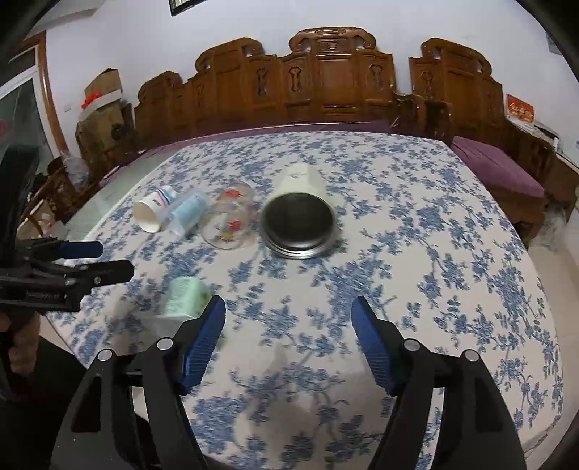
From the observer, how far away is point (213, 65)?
1130 mm

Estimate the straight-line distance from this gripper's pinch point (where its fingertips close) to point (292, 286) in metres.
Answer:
0.121

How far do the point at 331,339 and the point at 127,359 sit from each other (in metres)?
0.176

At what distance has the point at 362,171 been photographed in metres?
0.429

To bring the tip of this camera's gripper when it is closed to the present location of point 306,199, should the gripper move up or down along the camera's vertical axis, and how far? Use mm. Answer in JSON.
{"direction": "up", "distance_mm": 82}

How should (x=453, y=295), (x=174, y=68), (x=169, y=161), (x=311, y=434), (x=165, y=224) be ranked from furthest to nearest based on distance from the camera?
(x=174, y=68) → (x=169, y=161) → (x=165, y=224) → (x=453, y=295) → (x=311, y=434)

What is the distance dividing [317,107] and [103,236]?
1269mm

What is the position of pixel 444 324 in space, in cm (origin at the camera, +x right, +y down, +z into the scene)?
(16.4, 8.4, 18.1)

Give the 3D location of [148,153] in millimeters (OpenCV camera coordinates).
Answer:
(-1136, -737, 1446)

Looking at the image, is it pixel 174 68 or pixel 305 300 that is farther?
pixel 174 68

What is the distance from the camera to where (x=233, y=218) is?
1.167 ft

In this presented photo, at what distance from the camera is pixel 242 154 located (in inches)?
23.47

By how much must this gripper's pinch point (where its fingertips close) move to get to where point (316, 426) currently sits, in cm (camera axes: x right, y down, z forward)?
(2.2, 11.5, 0.9)

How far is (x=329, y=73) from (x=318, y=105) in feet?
0.731

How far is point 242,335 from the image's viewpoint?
21.2 cm

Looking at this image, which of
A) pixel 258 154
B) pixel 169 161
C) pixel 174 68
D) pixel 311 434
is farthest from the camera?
pixel 174 68

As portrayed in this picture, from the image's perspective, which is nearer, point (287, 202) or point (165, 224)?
point (287, 202)

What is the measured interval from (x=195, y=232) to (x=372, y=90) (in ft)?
4.176

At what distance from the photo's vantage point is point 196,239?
33.6 cm

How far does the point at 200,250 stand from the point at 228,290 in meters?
0.095

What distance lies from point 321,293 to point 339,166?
1.052 feet

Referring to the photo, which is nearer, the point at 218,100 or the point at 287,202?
the point at 287,202

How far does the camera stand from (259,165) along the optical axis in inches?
20.31

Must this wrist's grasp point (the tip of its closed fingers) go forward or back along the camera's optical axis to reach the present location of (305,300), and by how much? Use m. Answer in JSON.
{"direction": "forward", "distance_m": 0.105}

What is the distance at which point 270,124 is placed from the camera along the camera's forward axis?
4.223 feet

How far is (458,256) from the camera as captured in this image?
23.8 centimetres

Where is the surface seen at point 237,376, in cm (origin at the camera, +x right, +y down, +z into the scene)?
(-4.8, 12.5, 17.9)
